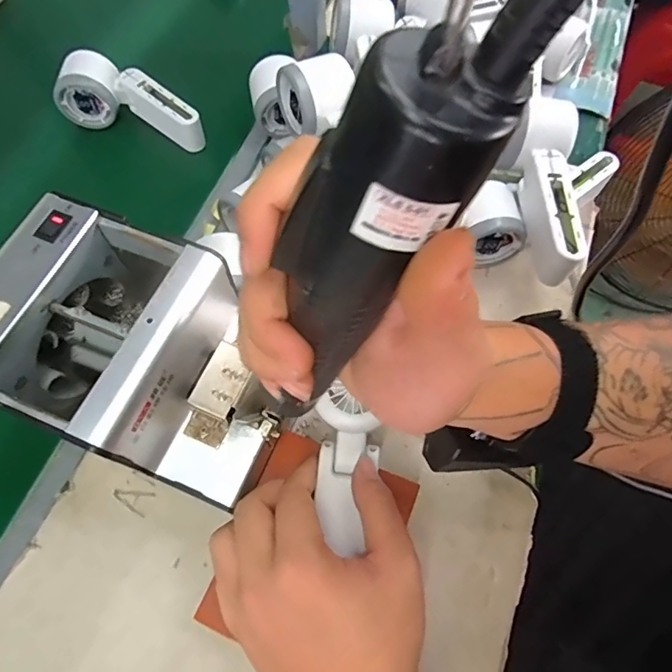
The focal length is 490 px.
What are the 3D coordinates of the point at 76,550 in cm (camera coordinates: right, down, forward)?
(-18.1, 15.0, 34.3)

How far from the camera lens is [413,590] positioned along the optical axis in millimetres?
257

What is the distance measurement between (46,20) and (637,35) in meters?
1.258

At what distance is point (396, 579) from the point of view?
0.839ft

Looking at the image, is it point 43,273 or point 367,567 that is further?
point 43,273

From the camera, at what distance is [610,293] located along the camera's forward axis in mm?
1293

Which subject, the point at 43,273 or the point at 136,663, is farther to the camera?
the point at 136,663

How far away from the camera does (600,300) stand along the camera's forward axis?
1.278 metres

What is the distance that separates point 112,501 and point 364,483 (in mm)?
195

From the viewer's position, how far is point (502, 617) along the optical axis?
0.325 m

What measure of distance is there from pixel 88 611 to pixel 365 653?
204mm

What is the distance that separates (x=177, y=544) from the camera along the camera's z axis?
1.175ft

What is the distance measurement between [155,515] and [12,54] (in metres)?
0.702

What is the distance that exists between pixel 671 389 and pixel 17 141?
2.793 ft

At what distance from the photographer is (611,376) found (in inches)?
8.92

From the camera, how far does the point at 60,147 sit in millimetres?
763

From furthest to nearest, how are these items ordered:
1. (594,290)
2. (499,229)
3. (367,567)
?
(594,290) > (499,229) > (367,567)

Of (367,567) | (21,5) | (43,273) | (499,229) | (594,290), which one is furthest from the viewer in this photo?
(594,290)

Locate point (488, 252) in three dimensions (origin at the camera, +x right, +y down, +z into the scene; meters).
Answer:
(0.133, -0.073, 0.431)

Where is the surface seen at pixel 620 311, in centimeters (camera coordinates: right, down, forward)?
(73.5, -6.4, 127.5)

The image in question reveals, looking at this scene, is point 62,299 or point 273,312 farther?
point 62,299

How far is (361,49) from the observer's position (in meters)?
0.446

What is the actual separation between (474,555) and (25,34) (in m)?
0.870
